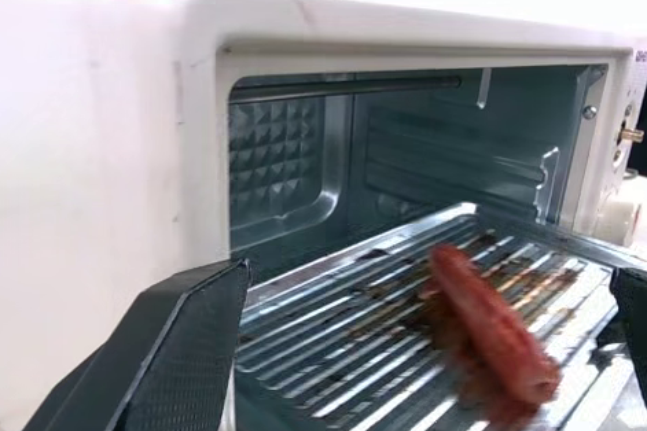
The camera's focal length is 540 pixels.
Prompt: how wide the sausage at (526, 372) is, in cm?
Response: 2.5 cm

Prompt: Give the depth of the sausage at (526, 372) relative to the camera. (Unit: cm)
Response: 22.6 cm

